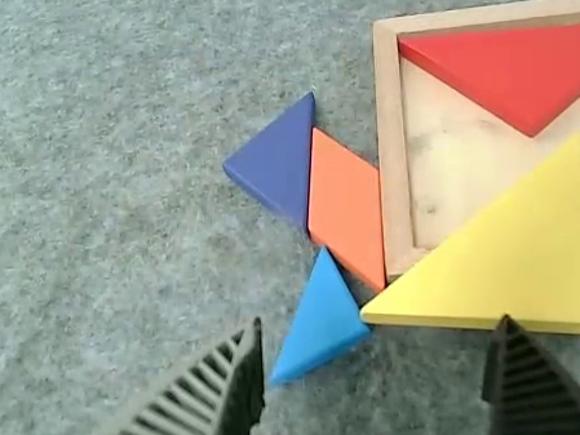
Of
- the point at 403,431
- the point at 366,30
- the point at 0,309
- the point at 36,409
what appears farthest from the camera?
the point at 366,30

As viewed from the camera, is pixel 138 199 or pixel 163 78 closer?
pixel 138 199

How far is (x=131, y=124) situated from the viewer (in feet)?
0.84

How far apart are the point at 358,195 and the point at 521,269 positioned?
6.3 centimetres

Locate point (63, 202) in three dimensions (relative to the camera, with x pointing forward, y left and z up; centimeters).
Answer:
(24.1, 9.0, 0.6)

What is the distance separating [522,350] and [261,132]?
5.42 inches

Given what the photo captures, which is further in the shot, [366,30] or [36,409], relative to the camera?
[366,30]

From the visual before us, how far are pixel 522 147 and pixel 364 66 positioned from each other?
75mm

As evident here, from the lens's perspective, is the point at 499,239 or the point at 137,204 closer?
the point at 499,239

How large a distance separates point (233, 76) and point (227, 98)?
0.01 m

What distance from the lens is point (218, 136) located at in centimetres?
24.1

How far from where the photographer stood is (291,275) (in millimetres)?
200

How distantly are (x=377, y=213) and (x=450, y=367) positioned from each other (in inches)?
2.25

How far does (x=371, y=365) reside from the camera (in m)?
0.18

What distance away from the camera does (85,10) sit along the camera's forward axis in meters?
0.30

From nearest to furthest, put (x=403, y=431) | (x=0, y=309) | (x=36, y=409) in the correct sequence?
(x=403, y=431) → (x=36, y=409) → (x=0, y=309)

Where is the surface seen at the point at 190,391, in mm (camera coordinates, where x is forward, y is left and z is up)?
(101, 17, -30)

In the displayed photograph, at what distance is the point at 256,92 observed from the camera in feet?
0.82

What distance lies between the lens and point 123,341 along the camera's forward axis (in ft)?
0.66

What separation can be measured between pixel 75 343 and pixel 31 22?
18.6 centimetres

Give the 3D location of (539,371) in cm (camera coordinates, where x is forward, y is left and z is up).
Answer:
(10.8, -4.7, -2.9)

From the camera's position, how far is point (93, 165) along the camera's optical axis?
0.25 metres

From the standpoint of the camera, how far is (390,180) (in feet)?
0.68
